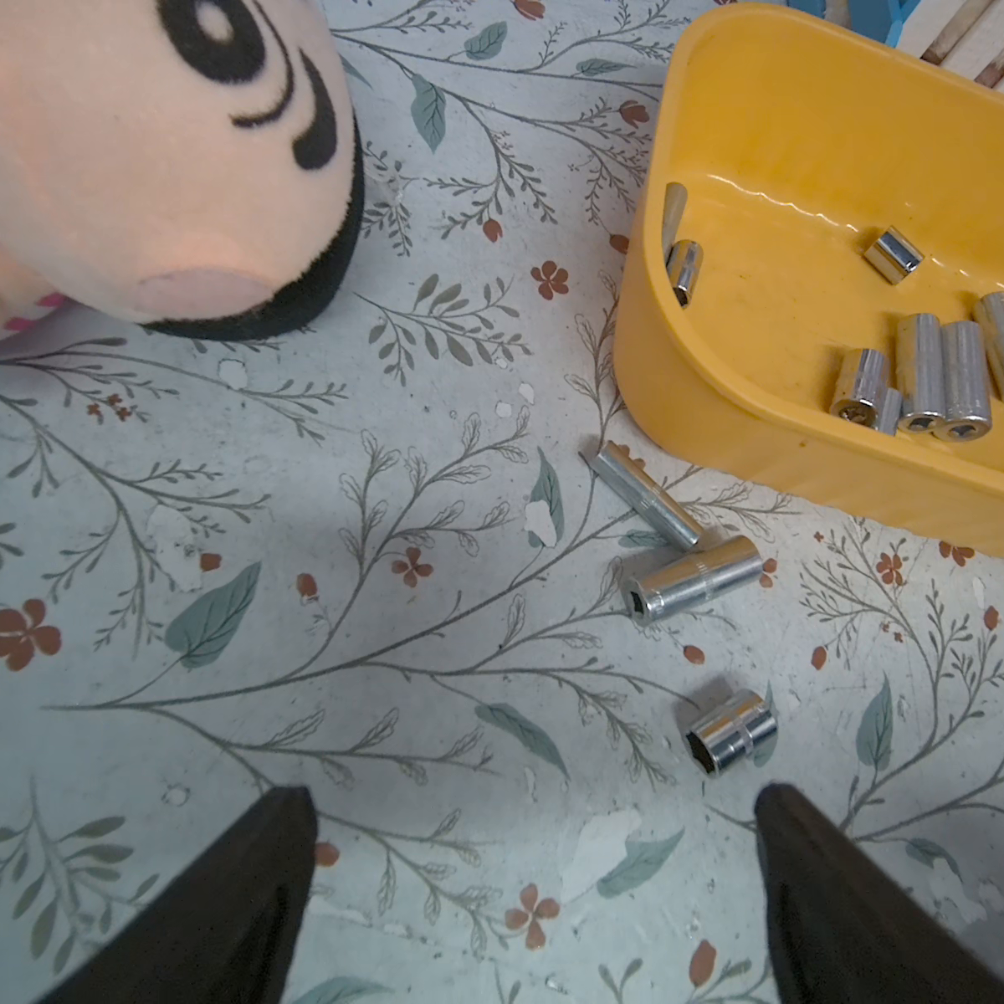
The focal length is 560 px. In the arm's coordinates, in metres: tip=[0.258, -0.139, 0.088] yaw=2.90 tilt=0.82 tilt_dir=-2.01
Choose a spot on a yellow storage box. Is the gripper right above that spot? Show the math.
Yellow storage box: pixel (822, 140)
Spot straight below the gripper: (491, 766)
Error right in the picture: about 0.132 m
Error up in the picture: about 0.229 m
Picture right, in the arm's axes = (cos(yaw), sin(yaw)) = (cos(2.90), sin(2.90)) = (-0.971, 0.239)
Picture up, in the arm's axes = (-sin(yaw), cos(yaw)) = (-0.239, -0.971)
Move = error right * picture right + error up * picture up = 0.132 * (-0.971, 0.239) + 0.229 * (-0.239, -0.971) = (-0.183, -0.191) m
Target = tip + move = (0.258, -0.139) + (-0.183, -0.191) = (0.075, -0.330) m
Length of the move = sqrt((-0.183)^2 + (-0.191)^2) = 0.265 m
Lined up (within 0.02 m)? 0.265 >= 0.02, so no
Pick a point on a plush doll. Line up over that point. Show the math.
Plush doll: pixel (135, 144)
Spot straight below the gripper: (491, 766)
Error right in the picture: about -0.086 m
Error up in the picture: about 0.121 m
Picture right, in the arm's axes = (cos(yaw), sin(yaw)) = (cos(2.90), sin(2.90)) = (-0.971, 0.239)
Picture up, in the arm's axes = (-sin(yaw), cos(yaw)) = (-0.239, -0.971)
Move = error right * picture right + error up * picture up = -0.086 * (-0.971, 0.239) + 0.121 * (-0.239, -0.971) = (0.055, -0.138) m
Target = tip + move = (0.258, -0.139) + (0.055, -0.138) = (0.313, -0.277) m
Length of the move = sqrt(0.055^2 + (-0.138)^2) = 0.149 m
Lined up to begin with (within 0.02 m)? 0.149 >= 0.02, so no
